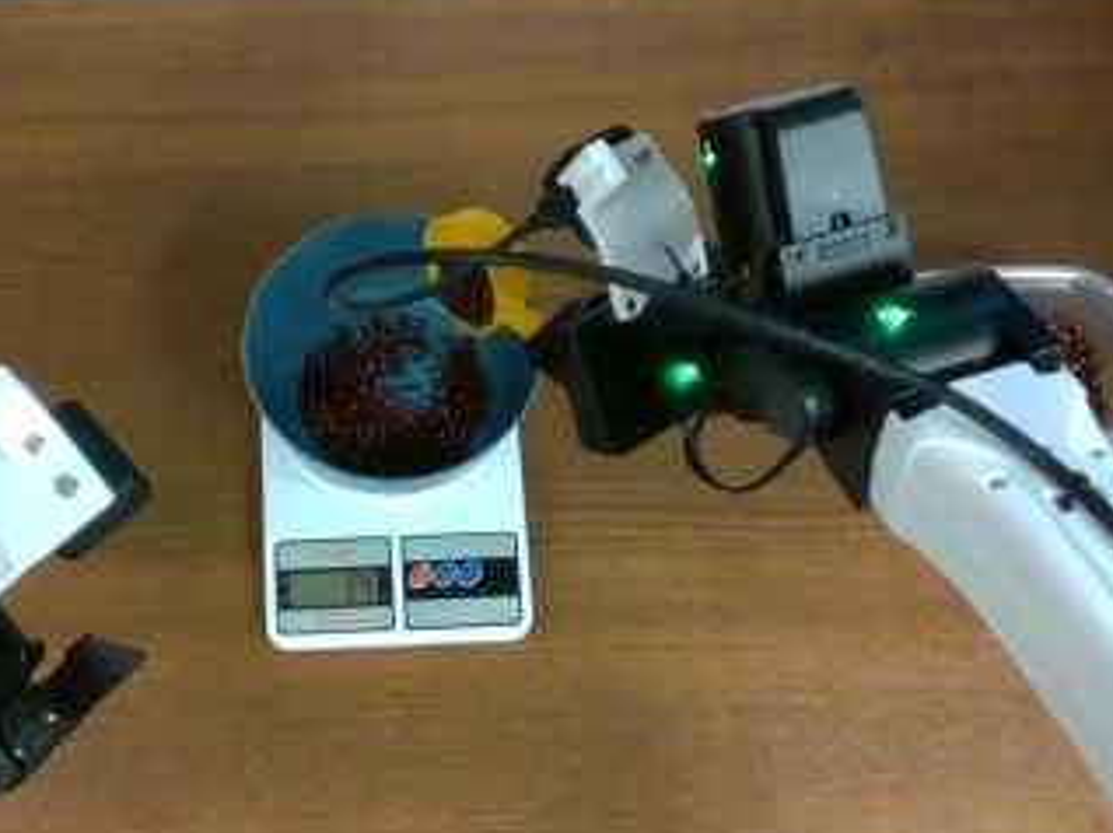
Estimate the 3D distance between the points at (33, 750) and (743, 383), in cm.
31.5
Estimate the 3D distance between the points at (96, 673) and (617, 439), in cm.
26.3
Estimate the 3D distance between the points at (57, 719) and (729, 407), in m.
0.305
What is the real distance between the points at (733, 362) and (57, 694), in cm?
29.8
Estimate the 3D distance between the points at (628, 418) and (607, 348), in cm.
3.3
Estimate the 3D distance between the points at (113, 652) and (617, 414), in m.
0.249
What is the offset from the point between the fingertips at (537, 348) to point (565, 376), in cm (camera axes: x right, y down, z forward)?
1.1, 1.5, -2.2
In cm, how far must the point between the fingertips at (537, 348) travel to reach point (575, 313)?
7.8
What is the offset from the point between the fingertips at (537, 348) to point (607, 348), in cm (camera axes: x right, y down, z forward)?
1.9, 0.9, -10.4
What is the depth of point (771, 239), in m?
0.615
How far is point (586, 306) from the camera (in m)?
0.717
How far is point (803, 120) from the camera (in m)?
0.586
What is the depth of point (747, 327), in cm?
64.3
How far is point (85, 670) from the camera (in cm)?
56.8
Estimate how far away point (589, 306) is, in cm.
71.6
